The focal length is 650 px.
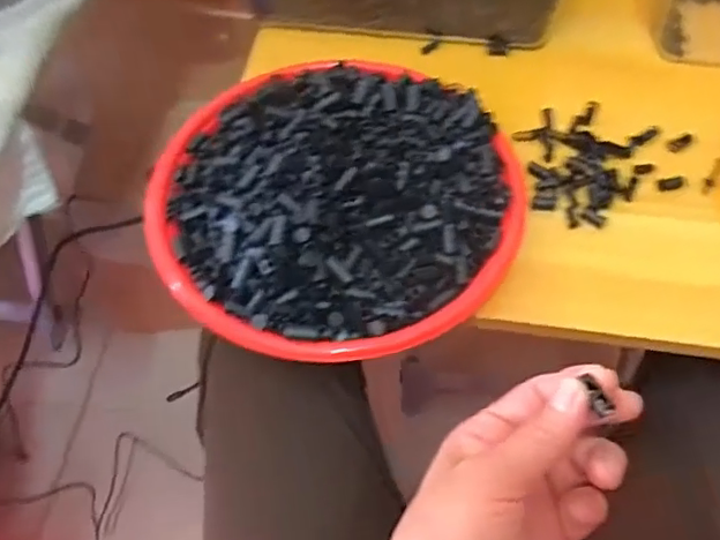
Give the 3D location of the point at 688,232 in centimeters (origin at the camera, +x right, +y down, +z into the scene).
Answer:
(22.2, -2.5, 43.6)

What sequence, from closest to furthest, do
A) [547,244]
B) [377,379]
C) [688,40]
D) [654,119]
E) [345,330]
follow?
[345,330] < [547,244] < [654,119] < [688,40] < [377,379]

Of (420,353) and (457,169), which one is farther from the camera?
(420,353)

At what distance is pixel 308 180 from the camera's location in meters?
0.399

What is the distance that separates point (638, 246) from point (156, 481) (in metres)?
0.721

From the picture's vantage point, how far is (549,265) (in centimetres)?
42.4

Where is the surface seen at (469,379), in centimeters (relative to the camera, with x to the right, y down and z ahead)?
(14.5, 14.4, 86.0)

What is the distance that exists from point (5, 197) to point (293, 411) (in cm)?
27.8

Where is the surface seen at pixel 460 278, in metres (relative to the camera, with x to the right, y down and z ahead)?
(0.061, 0.005, 0.394)

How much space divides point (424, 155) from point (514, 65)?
0.185 meters

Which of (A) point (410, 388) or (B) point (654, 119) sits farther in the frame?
(A) point (410, 388)

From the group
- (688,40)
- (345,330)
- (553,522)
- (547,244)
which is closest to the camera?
(553,522)

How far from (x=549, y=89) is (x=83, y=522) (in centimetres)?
74.7

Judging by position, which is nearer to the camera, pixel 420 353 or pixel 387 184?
pixel 387 184

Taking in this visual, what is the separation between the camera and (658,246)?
17.10 inches

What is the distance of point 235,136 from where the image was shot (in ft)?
1.416

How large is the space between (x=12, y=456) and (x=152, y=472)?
6.87 inches

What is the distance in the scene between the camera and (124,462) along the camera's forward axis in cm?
86.0

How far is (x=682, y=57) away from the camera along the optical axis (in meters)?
0.521

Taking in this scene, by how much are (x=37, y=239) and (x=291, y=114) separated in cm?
58.3

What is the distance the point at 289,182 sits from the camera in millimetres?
394

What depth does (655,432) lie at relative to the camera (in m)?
0.512

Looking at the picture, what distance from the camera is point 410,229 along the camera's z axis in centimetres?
40.7
